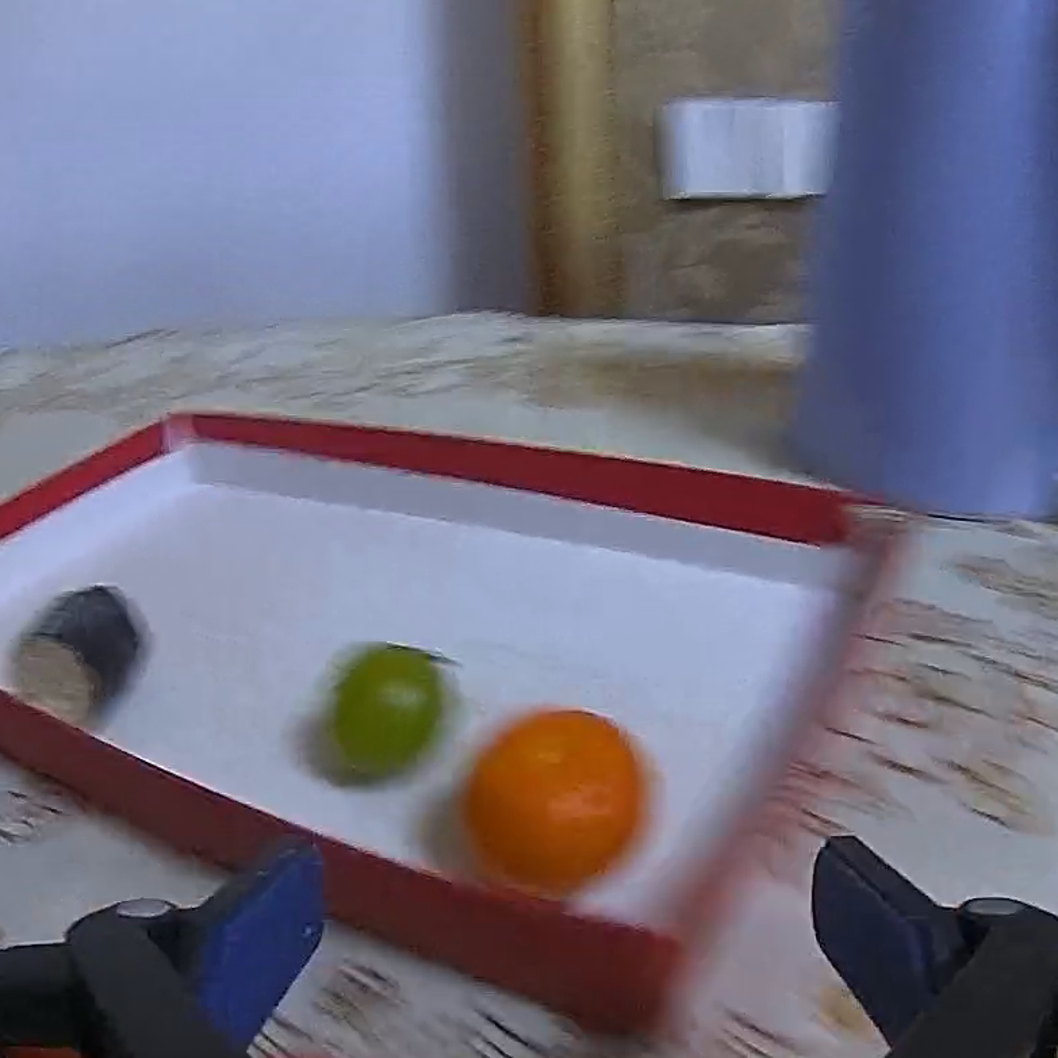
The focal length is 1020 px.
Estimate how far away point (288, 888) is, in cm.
11.8
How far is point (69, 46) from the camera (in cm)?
80.6
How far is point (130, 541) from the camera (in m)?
0.40
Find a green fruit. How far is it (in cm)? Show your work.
Location: (387, 713)
Edge pixels: (386, 644), (386, 777)
Size in the image = 777 − 644 = 133 px
Physical size ≈ 3.4 cm
Depth = focal length × physical size ÷ size in the image = 1020 × 3.4 ÷ 133 = 26.1 cm
